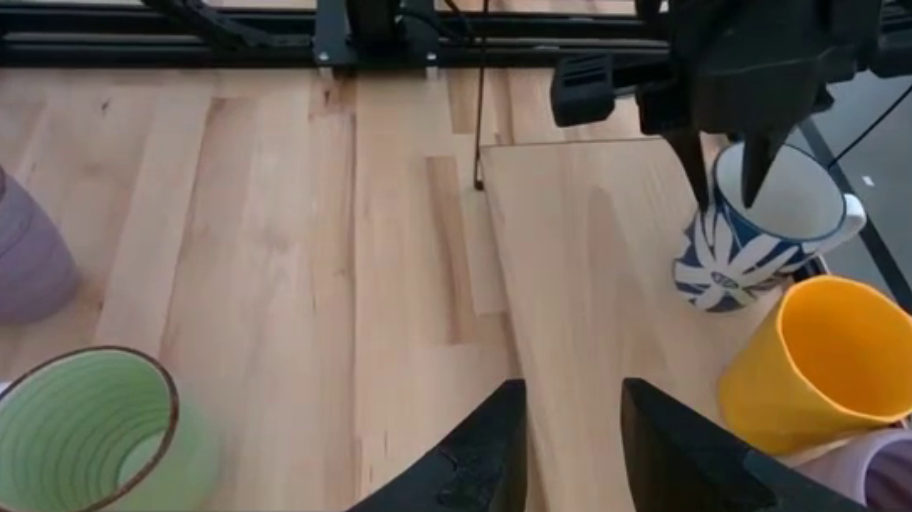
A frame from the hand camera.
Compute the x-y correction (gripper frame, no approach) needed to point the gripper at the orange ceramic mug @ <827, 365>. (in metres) Go 0.181 metres to the right and 0.102 metres down.
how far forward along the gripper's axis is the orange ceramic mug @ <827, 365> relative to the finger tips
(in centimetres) Approx. 21.8 centimetres.
